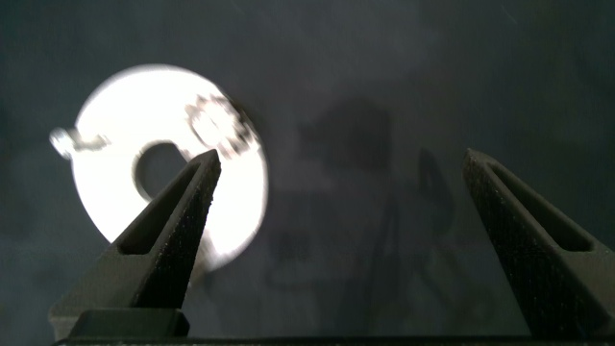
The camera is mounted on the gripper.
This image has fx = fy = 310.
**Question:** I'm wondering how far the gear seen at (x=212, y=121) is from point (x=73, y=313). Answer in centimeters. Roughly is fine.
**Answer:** 15

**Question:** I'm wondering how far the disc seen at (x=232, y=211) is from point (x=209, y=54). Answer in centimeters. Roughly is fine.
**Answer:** 10

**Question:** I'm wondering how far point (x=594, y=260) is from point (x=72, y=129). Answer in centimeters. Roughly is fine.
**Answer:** 29

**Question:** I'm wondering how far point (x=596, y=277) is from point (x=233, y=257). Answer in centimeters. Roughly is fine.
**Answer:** 20

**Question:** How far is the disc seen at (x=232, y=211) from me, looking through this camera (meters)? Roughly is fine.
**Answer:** 0.21

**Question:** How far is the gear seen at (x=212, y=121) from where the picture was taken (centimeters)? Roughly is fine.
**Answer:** 20

